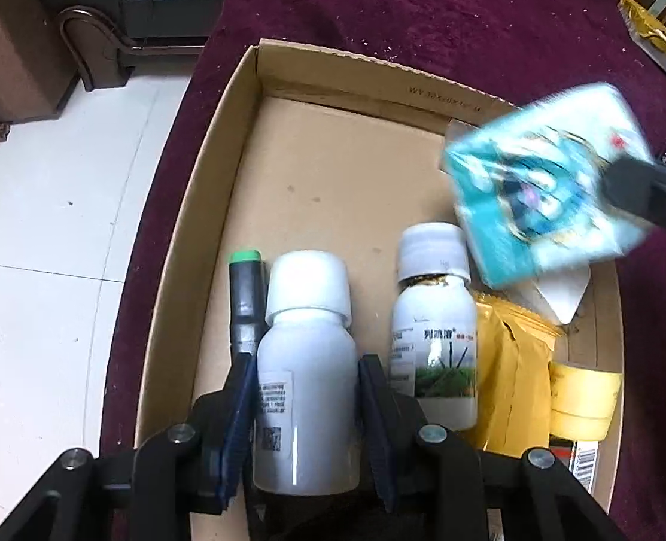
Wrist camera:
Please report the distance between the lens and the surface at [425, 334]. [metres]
Roughly 0.122m
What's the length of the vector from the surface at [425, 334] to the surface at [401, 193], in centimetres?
Roughly 8.2cm
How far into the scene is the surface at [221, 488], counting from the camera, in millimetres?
Roughly 67mm
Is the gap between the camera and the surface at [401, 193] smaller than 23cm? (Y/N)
Y
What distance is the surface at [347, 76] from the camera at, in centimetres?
Roughly 16.4cm
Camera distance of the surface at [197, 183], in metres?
Roughly 0.124m
